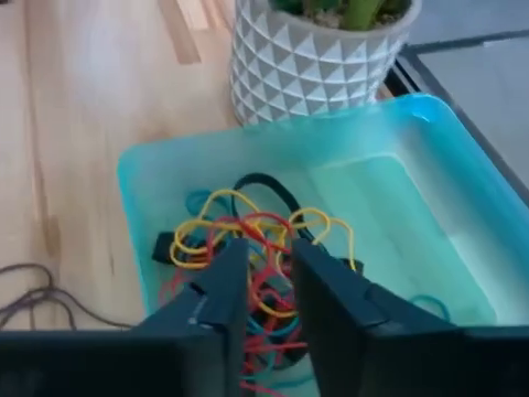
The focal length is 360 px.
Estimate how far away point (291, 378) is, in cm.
22.8
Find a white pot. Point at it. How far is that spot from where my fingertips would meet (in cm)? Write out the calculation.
Where the fingertips would meet: at (279, 258), depth ≈ 10.9 cm
White pot: at (310, 67), depth ≈ 24.0 cm
Ahead = object depth - fingertip depth = 24.0 - 10.9 = 13.1 cm
Right of the fingertips ≈ 3.4 cm
Down from the fingertips ≈ -10.4 cm
Distance = √(ahead² + right² + down²) = √(13.1² + 3.4² + (-10.4)²) = 17.1 cm
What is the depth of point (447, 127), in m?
0.287
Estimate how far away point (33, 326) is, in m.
0.230
